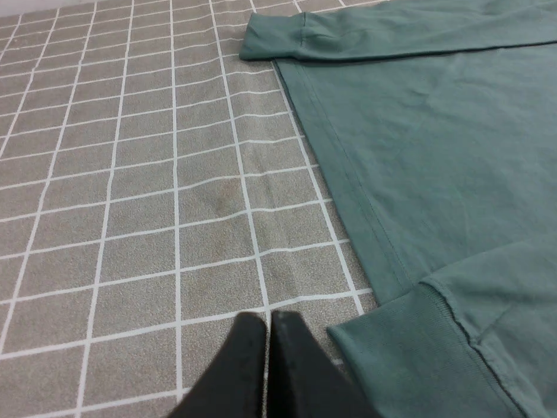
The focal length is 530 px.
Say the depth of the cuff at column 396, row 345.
roughly 26.1 cm
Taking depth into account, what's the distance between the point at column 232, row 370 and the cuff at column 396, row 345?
roughly 18.8 cm
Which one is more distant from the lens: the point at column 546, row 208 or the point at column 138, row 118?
the point at column 138, row 118
